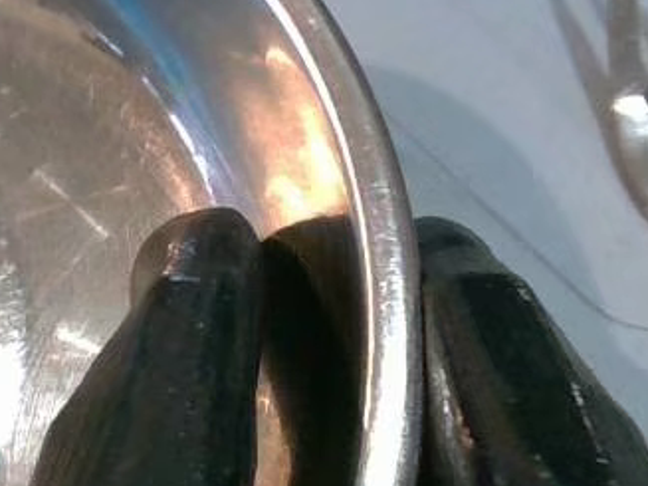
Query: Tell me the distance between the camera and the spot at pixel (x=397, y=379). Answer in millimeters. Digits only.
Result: 73
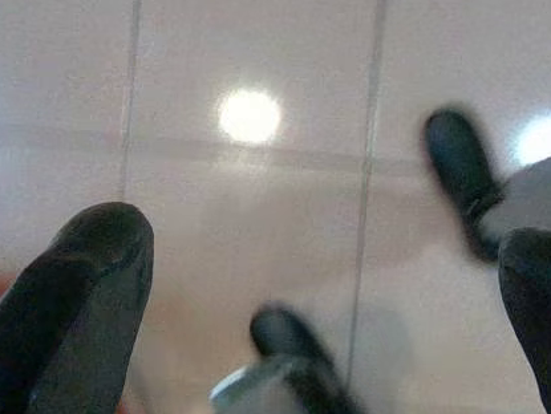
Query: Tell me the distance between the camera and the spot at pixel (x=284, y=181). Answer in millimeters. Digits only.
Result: 636
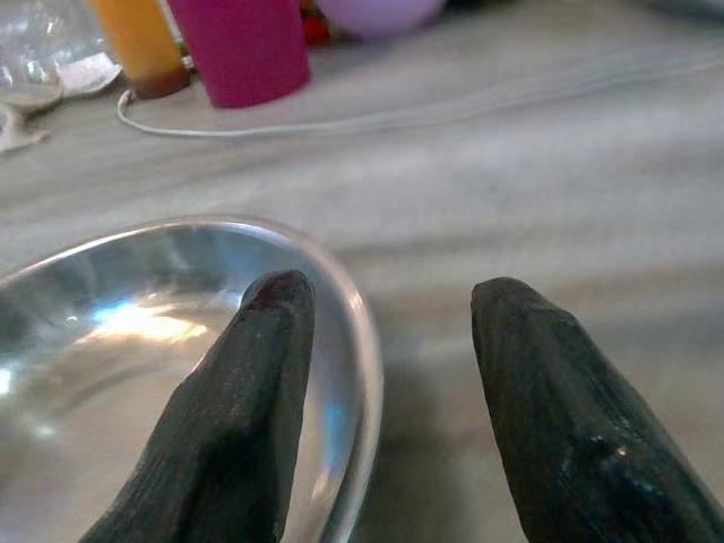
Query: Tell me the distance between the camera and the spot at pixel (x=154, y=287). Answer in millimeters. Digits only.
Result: 179
